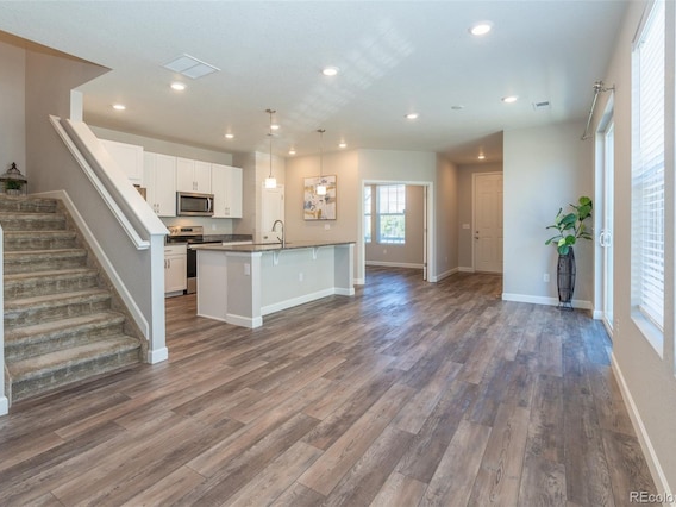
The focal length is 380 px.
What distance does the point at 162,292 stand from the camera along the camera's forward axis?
3302 millimetres

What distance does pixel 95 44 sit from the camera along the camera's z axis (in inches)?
126

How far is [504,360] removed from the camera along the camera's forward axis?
3424 millimetres

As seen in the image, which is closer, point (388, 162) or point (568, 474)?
point (568, 474)

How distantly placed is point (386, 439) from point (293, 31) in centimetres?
301

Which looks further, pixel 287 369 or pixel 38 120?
pixel 38 120

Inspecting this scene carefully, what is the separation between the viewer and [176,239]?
6454mm

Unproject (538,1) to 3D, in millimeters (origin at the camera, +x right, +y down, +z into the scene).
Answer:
(1379, -1734, 2674)

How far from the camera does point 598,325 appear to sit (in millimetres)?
4592

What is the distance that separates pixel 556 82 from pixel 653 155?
2289 millimetres

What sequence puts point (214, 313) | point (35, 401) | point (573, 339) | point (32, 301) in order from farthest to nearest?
1. point (214, 313)
2. point (573, 339)
3. point (32, 301)
4. point (35, 401)

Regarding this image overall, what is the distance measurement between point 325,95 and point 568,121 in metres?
3.65

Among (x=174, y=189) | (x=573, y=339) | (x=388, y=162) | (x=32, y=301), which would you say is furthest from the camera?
(x=388, y=162)

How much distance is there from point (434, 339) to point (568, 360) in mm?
1171

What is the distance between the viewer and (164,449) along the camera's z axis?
201cm

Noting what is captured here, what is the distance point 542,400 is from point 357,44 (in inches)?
122

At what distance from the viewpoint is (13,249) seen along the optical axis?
359cm

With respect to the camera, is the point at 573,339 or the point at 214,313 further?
the point at 214,313

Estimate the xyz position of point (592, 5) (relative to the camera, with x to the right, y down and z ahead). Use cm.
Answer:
(177, -173, 272)

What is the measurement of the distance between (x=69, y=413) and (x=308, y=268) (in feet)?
12.4

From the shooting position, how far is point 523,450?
207 centimetres

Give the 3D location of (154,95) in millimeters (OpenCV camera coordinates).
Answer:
(-2164, -1856, 4421)

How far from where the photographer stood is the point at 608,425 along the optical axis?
92.0 inches
